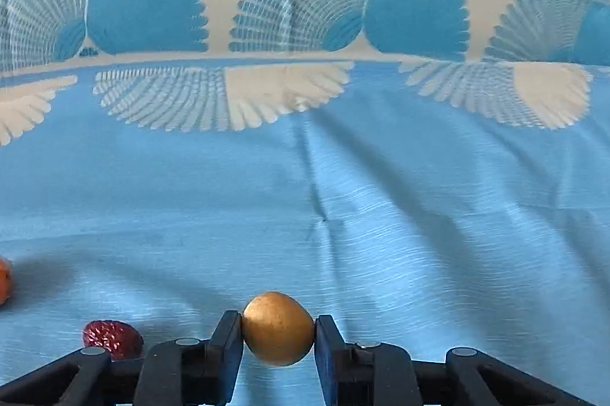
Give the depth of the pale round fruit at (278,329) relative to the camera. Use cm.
Close to 12.4 centimetres.
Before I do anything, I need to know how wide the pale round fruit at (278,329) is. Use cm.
About 2.3 centimetres, judging by the image.
